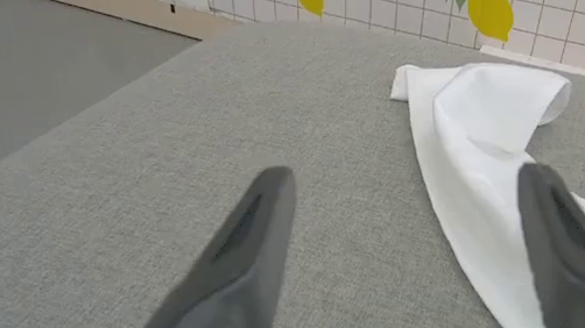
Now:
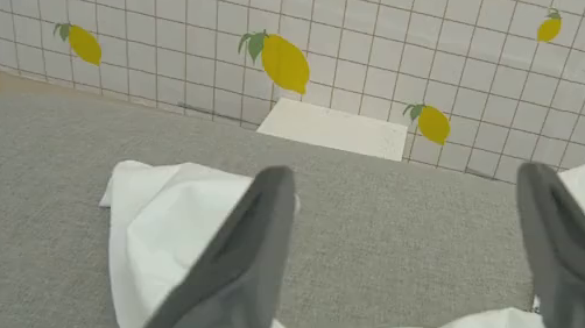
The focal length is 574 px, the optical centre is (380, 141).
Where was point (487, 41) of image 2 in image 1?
out of view
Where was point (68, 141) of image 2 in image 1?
[344, 52]
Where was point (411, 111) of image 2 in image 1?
out of view
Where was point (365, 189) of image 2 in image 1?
out of view
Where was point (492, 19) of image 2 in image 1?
out of view
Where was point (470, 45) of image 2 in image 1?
out of view
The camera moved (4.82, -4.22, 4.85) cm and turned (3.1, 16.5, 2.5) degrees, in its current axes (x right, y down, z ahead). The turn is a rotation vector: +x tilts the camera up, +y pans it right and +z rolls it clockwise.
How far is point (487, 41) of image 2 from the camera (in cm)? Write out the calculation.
Match in image 1: out of view, so can't triangulate
Estimated depth ≈ 87.3 cm
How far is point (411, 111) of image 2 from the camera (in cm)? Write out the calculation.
Match in image 1: out of view, so can't triangulate
Estimated depth ≈ 94.5 cm
